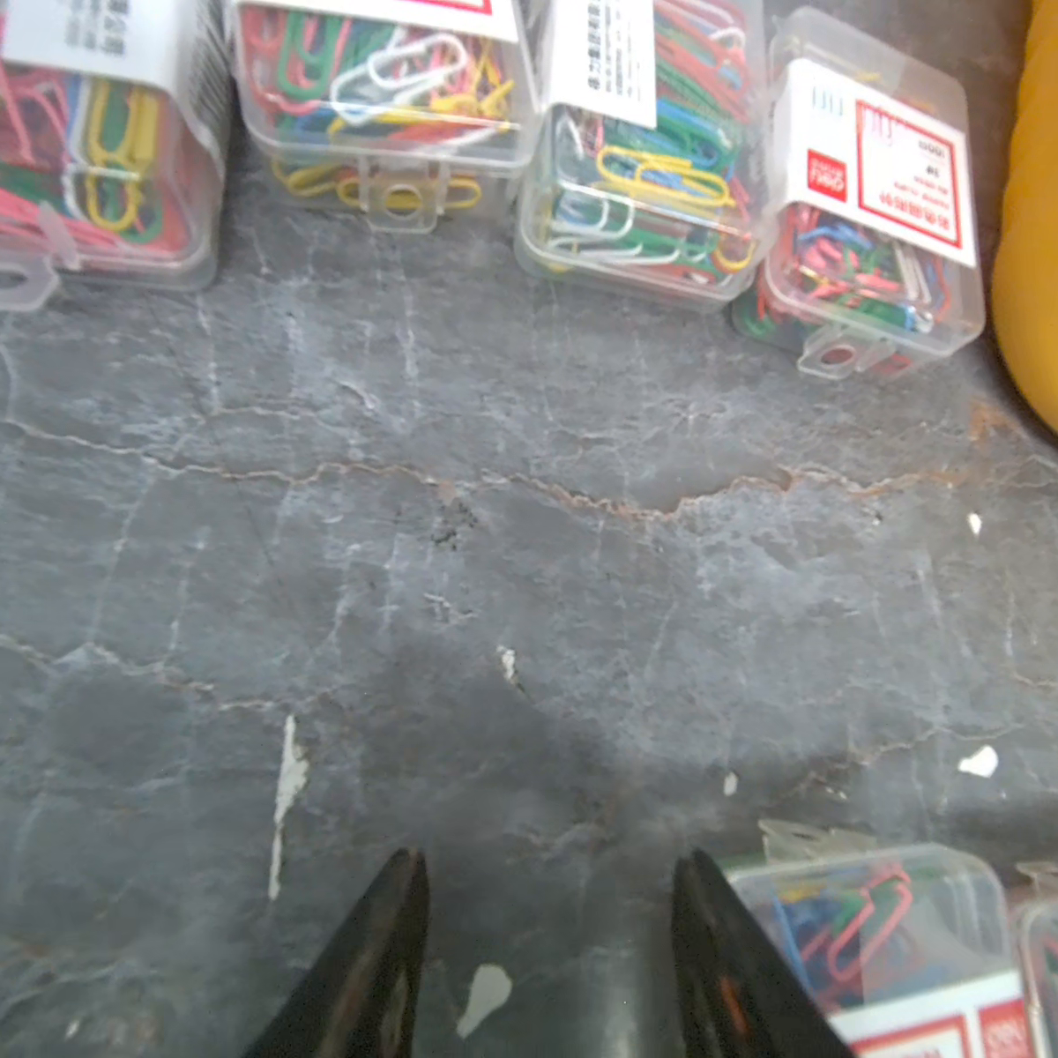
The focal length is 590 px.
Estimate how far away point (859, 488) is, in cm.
14.2
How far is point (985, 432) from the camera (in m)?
0.16
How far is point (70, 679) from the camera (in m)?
0.09
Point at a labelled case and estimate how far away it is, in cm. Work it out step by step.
Location: (391, 115)
Edge pixels: (242, 113), (537, 122)
Size in pixels = √((537 − 242)² + (122 − 113)²) = 295 px
Actual size ≈ 5.1 cm
Depth = focal length × actual size ÷ size in pixels = 590 × 5.1 ÷ 295 = 10.2 cm
